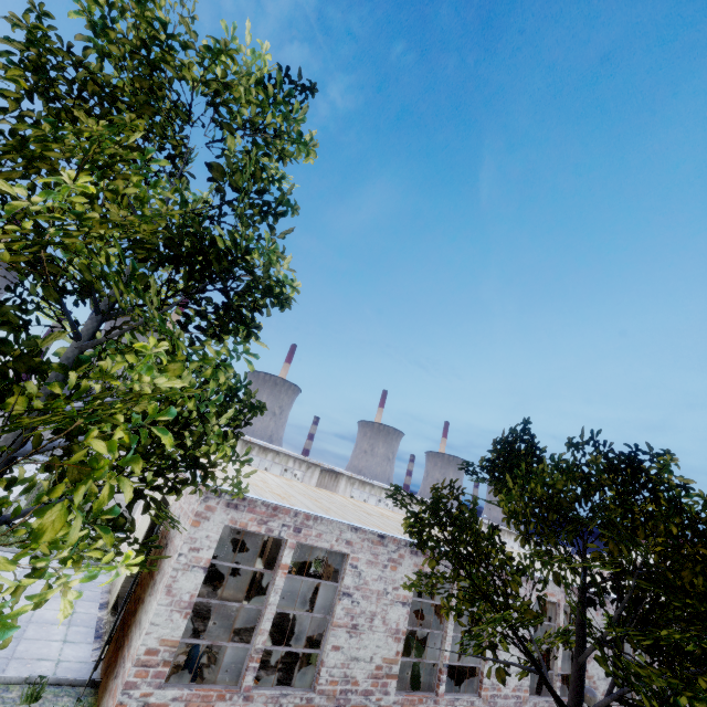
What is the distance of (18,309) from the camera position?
3.76m

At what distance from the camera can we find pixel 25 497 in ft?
74.8

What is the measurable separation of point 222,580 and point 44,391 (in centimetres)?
1774

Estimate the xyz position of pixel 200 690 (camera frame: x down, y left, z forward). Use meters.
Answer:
(7.22, 3.27, 7.57)

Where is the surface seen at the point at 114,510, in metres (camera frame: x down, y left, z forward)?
(1.53, 2.33, 3.44)

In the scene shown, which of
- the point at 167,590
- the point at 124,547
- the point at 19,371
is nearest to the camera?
the point at 19,371

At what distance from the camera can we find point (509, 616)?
5.79m

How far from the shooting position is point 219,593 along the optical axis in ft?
54.6

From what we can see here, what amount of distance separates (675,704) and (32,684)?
40.3ft

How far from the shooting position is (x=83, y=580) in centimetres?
255

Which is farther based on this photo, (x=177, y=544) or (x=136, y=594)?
(x=136, y=594)

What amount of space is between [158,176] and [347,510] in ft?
35.8

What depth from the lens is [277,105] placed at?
208 inches

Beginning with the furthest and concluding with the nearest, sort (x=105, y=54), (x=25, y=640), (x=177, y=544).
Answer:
(x=25, y=640), (x=177, y=544), (x=105, y=54)

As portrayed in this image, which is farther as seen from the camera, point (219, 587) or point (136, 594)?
point (219, 587)

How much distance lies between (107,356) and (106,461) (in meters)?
3.62

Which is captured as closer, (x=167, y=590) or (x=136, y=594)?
(x=167, y=590)

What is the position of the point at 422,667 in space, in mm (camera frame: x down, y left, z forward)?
(9932, -2182, 11172)

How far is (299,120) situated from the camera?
5.49 metres

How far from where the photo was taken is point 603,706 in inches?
246

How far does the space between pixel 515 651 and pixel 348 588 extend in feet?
25.3

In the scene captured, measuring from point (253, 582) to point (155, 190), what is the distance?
1916cm

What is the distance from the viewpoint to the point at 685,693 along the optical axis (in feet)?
15.7
